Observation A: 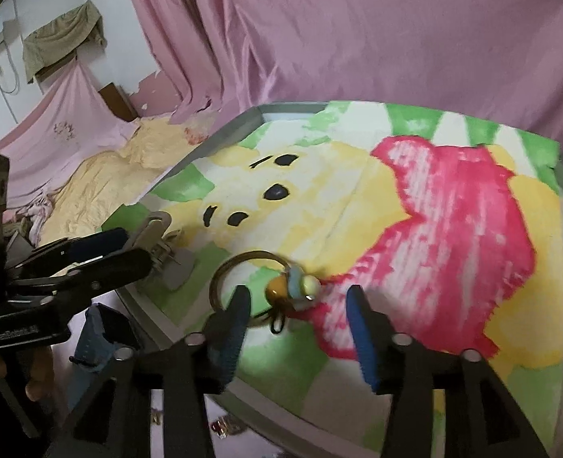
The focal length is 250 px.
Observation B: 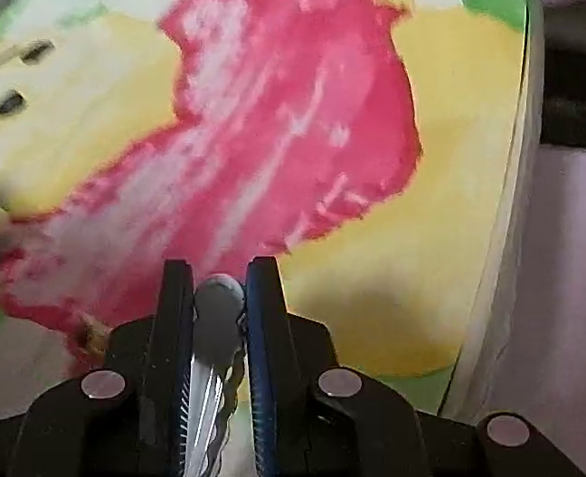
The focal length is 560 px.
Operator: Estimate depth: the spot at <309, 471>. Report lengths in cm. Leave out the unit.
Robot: 7.3
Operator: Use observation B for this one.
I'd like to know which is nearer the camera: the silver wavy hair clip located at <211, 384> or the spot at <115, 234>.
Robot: silver wavy hair clip located at <211, 384>
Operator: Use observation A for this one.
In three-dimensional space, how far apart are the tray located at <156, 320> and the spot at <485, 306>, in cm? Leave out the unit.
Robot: 19.8
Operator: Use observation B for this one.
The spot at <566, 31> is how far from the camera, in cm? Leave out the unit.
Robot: 92.1
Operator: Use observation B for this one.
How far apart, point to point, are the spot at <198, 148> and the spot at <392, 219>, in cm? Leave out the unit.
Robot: 8.4
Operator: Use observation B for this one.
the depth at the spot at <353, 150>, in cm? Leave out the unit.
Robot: 19.5
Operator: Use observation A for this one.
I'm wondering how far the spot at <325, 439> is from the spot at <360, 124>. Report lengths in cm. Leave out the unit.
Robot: 24.4
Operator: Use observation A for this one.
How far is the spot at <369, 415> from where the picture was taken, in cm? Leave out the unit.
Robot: 8.9
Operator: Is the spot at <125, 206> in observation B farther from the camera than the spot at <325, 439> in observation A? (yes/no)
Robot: yes
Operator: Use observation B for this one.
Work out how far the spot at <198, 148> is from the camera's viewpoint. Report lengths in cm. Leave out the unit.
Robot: 21.4
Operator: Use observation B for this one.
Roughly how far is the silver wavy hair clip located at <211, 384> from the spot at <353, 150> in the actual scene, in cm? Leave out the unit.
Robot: 10.6
